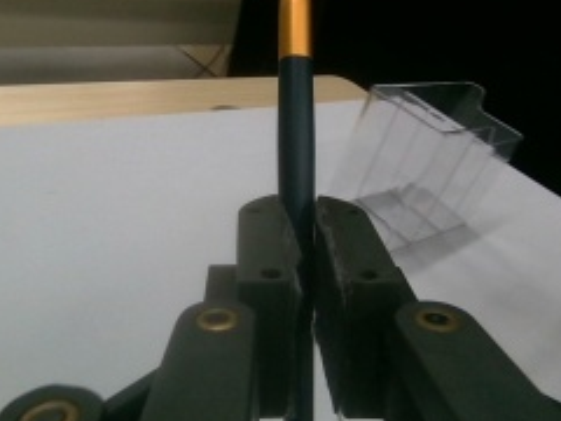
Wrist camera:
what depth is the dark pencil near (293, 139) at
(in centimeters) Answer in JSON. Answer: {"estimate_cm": 9.7}
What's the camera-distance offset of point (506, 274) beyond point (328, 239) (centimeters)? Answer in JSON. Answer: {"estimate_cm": 30.5}
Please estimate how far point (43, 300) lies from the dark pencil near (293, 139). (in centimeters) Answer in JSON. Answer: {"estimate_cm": 19.7}
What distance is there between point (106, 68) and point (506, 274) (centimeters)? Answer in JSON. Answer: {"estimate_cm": 173.1}
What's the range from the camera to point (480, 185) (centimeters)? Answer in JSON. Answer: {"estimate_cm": 39.0}
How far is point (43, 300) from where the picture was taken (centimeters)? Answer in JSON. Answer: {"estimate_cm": 24.4}
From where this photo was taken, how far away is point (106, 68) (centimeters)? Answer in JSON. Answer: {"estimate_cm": 181.4}
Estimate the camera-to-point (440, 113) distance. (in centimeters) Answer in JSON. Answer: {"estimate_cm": 37.7}
